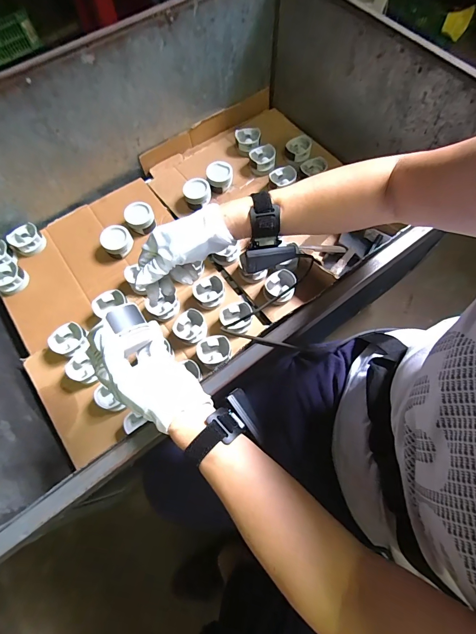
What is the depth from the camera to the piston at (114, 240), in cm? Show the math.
Edge pixels: (99, 242), (133, 242)
True span across the view ≈ 9.2 cm
Span in pixels = 133 - 99 = 34 px
Focal length ≈ 330 px
Distance = focal length * true span / span in pixels = 330 * 9.2 / 34 = 89.3 cm
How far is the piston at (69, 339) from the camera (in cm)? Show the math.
Edge pixels: (80, 325), (53, 352)
True span across the view ≈ 9.1 cm
Span in pixels = sqrt((80 - 53)^2 + (352 - 325)^2) = 38 px
Distance = focal length * true span / span in pixels = 330 * 9.1 / 38 = 79.0 cm
